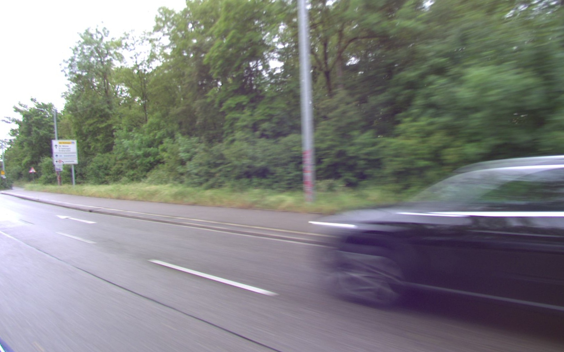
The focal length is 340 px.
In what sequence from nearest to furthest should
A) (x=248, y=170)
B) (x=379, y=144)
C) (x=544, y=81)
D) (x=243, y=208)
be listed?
(x=544, y=81)
(x=243, y=208)
(x=379, y=144)
(x=248, y=170)

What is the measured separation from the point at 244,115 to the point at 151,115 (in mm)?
17472

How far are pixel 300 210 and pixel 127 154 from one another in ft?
76.4

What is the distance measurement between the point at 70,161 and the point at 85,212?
19.2 metres

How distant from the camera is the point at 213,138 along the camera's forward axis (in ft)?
86.4

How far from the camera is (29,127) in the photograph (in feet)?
223

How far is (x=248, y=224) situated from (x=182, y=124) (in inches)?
836

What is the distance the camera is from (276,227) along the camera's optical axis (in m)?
9.43

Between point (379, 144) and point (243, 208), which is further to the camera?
point (379, 144)

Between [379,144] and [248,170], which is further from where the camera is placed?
[248,170]

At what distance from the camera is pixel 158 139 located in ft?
90.5

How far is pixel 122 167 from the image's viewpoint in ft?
94.1

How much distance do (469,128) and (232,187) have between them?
9.83 metres

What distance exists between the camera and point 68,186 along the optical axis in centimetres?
3522

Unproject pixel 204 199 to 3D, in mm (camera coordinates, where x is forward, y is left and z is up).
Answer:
(15664, 3578, -1067)

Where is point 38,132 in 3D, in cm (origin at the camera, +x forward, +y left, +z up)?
(6502, 4668, 804)

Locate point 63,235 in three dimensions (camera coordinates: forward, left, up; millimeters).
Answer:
(9880, 6382, -1690)

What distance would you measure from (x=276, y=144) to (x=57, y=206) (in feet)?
47.3

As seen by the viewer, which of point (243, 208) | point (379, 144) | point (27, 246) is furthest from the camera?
point (379, 144)

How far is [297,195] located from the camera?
1378cm

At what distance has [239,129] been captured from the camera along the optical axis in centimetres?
1913

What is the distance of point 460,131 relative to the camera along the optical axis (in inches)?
432

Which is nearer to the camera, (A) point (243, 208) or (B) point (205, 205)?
(A) point (243, 208)
